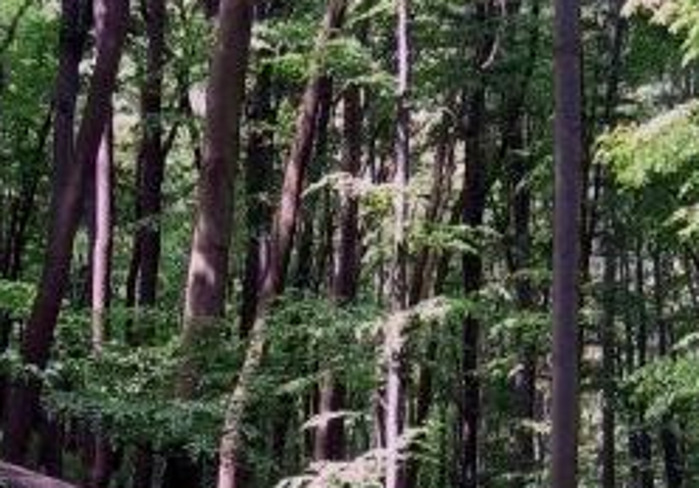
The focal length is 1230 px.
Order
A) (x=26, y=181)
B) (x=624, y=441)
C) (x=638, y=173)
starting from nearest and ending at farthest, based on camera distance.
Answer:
(x=638, y=173), (x=26, y=181), (x=624, y=441)

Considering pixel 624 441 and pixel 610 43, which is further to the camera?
pixel 624 441

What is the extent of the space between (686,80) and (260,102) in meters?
8.09

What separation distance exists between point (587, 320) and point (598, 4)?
20.6 feet

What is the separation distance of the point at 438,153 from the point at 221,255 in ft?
36.3

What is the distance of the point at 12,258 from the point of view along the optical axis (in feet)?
96.0

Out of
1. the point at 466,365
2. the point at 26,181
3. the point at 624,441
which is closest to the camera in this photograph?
the point at 466,365

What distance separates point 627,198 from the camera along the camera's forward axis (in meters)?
22.9

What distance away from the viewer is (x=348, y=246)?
2121 cm

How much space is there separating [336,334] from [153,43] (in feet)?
21.8

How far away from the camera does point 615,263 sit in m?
29.6

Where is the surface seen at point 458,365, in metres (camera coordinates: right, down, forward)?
(2.11, 2.36, 23.73)

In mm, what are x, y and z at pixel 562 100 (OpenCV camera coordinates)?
(2135, -1432, 12433)

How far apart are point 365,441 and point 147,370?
1787cm

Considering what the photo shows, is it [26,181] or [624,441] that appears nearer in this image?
[26,181]

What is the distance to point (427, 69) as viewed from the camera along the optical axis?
20.9 meters

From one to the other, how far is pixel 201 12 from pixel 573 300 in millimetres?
15943

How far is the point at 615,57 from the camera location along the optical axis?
21.9m

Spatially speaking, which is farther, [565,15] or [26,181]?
[26,181]

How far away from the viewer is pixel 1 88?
29119 millimetres

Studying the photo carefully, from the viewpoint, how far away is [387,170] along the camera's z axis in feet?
88.8

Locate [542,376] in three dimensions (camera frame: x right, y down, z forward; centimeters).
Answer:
(566, 390, 3581)

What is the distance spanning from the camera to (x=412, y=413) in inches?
897
